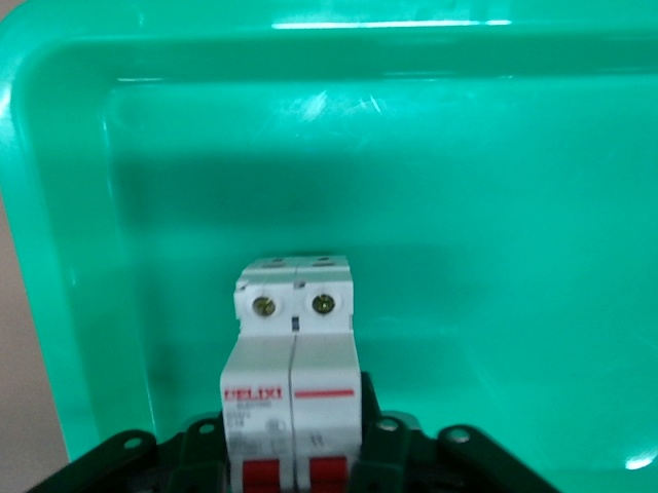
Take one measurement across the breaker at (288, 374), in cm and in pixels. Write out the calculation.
Physical size ≈ 3.7 cm
Edges: (222, 374), (360, 374)
Size in pixels = 360 − 222 = 138 px
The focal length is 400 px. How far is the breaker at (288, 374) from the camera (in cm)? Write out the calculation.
Depth = focal length × physical size / size in pixels = 400 × 3.7 / 138 = 10.7 cm
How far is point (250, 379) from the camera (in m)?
0.105
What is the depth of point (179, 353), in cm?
18.0
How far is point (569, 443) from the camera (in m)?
0.200
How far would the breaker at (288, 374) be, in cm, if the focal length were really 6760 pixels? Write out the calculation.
Depth = focal length × physical size / size in pixels = 6760 × 3.7 / 138 = 181.2 cm
